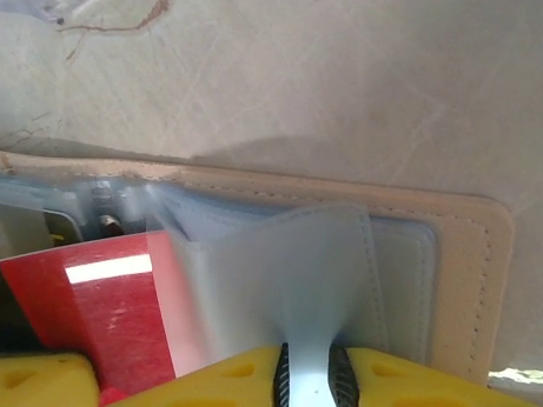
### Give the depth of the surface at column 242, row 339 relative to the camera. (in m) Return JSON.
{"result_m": 0.098}

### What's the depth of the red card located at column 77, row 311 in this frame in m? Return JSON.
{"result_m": 0.103}

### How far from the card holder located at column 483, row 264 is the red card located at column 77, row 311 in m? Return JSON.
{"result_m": 0.083}

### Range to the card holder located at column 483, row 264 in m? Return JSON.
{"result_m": 0.074}

